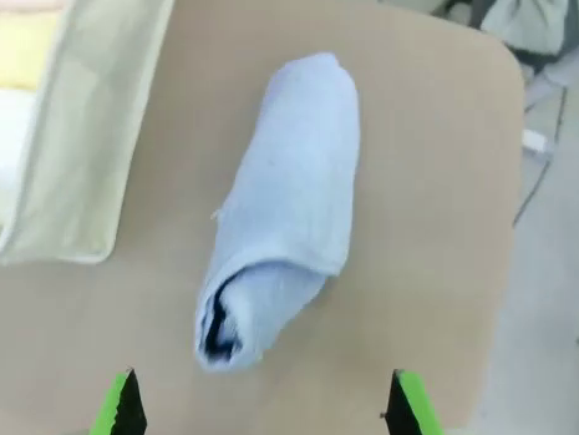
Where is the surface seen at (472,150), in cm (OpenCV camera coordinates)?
(15.6, -5.9, 36.4)

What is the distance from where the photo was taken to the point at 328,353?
13.88 inches

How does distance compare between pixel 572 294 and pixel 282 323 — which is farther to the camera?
pixel 572 294

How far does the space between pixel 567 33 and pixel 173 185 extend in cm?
96.9

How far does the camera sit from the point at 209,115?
0.367 metres

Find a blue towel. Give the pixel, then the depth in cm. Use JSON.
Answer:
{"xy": [280, 206], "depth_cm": 20.5}

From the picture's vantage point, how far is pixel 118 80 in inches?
12.14

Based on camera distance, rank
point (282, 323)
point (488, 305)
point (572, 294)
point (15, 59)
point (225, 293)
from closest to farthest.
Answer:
point (225, 293) < point (282, 323) < point (15, 59) < point (488, 305) < point (572, 294)

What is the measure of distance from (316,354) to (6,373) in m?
0.293

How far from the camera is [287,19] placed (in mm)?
373

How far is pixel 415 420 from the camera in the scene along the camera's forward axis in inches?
4.29

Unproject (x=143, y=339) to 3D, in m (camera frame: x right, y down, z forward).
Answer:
(-0.121, 0.101, 0.354)

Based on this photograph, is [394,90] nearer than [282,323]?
No

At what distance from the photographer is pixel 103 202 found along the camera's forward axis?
330mm

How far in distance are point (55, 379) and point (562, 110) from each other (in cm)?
155.1

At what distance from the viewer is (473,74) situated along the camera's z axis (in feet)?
1.208

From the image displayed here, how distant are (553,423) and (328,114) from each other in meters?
1.453

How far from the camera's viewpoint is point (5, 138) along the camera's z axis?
29.1cm
